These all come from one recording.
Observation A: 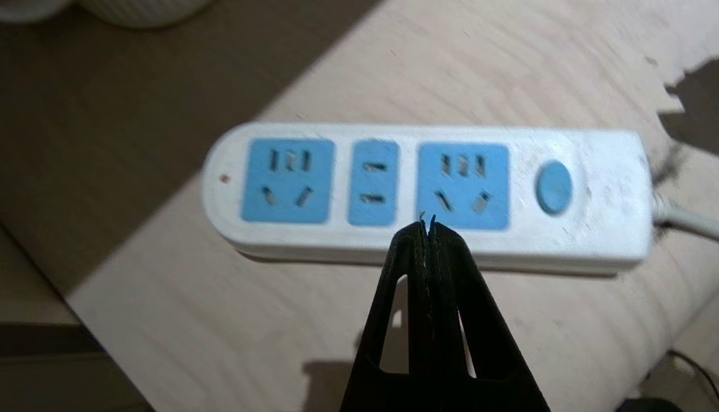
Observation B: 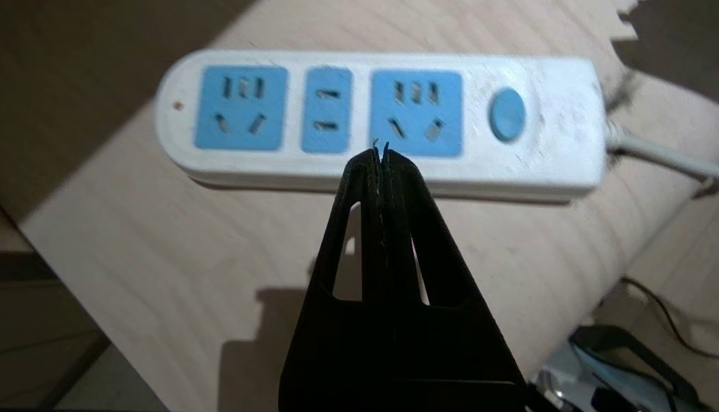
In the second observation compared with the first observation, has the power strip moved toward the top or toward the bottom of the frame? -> Toward the top.
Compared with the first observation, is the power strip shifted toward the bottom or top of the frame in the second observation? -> Top.
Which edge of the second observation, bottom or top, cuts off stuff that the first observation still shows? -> Top.
